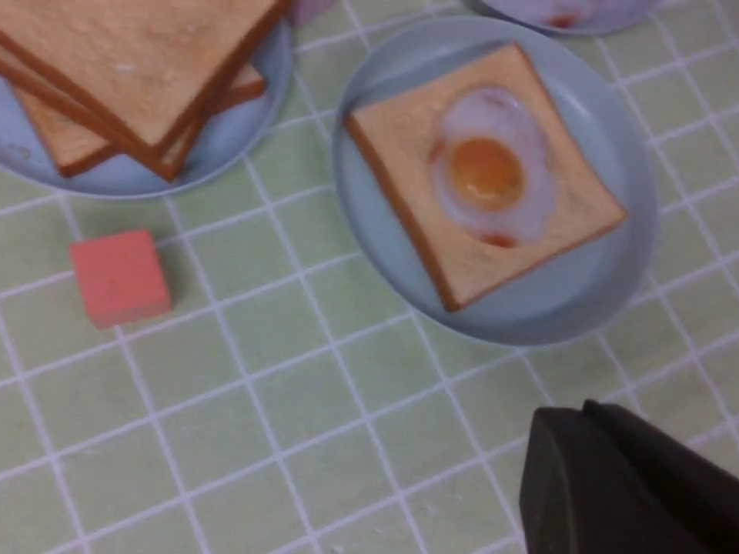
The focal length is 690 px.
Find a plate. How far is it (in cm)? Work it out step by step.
Position in the image: (547, 306)
Edge pixels: (389, 39), (601, 323)
Apparent span = sqrt((601 - 389)^2 + (323 - 39)^2) = 354 px
Actual span ≈ 19.2 cm
Depth = focal length * actual span / apparent span = 690 * 19.2 / 354 = 37.4 cm
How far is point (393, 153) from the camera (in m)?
0.367
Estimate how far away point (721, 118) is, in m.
0.439
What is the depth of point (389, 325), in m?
0.363
